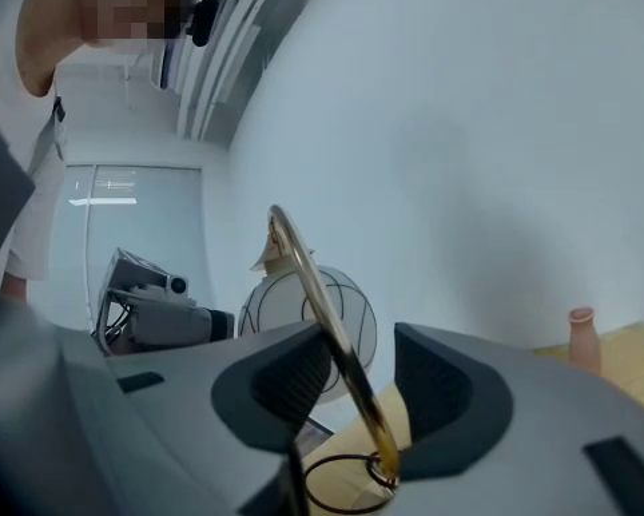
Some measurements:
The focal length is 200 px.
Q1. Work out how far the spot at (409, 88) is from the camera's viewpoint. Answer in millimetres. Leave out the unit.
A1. 403

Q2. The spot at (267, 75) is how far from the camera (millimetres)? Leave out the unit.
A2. 1174

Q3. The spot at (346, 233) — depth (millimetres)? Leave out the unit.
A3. 687

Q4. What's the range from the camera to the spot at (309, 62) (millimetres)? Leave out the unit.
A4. 753

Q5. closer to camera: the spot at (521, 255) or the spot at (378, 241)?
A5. spot at (521, 255)

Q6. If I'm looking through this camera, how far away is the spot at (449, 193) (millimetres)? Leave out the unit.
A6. 389

